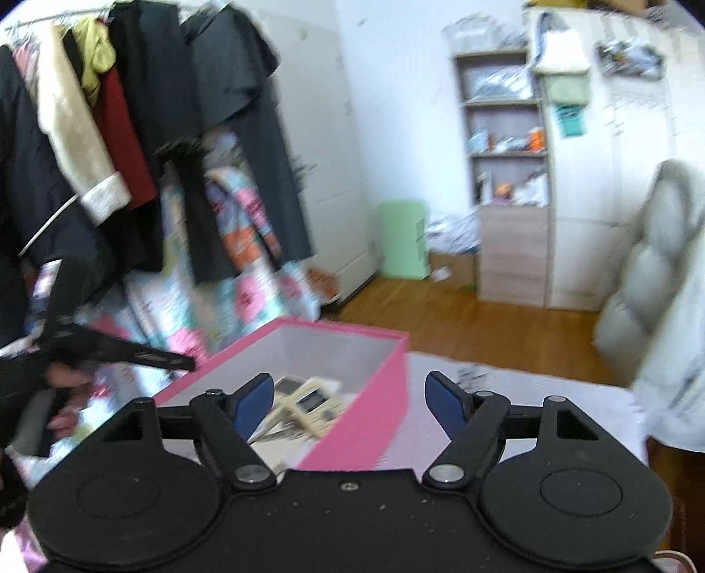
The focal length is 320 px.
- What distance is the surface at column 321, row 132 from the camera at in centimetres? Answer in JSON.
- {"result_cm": 185}
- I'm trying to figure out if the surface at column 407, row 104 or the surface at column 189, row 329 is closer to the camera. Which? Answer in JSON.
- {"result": "surface at column 189, row 329"}
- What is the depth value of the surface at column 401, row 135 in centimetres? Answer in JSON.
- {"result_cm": 203}
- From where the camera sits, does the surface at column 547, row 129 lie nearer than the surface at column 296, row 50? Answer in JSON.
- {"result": true}
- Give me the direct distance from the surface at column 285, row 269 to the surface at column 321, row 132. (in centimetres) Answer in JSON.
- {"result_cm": 113}
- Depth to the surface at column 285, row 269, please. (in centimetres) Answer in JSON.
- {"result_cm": 124}
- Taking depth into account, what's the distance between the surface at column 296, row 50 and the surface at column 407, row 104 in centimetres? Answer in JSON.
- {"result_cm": 82}
